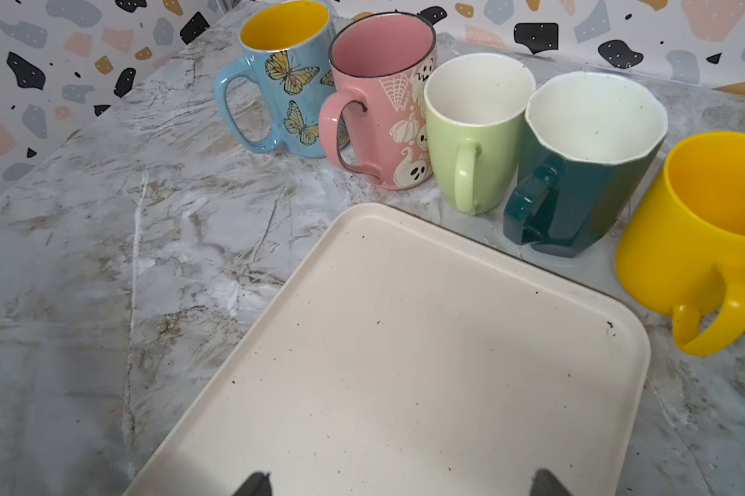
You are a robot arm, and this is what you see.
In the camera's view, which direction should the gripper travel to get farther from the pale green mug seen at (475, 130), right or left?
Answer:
left
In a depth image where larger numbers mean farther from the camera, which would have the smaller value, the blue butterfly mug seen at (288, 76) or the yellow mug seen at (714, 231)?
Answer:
the yellow mug
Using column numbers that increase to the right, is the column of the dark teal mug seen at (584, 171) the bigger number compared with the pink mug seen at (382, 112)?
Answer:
yes
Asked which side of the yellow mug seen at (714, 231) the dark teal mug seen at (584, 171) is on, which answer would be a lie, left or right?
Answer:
right
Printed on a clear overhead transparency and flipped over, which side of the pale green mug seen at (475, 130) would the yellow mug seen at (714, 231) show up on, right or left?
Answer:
left
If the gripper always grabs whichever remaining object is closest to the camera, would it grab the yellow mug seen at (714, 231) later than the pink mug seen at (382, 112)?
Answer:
no
